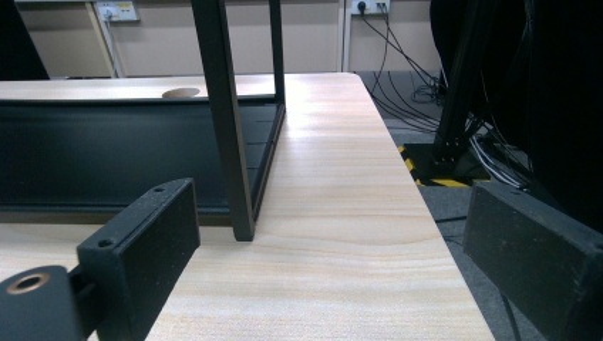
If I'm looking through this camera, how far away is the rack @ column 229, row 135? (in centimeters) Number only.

10.6

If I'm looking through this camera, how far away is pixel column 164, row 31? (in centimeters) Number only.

146.4

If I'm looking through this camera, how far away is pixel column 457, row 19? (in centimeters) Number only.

117.2

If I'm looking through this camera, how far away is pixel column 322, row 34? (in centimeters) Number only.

144.2

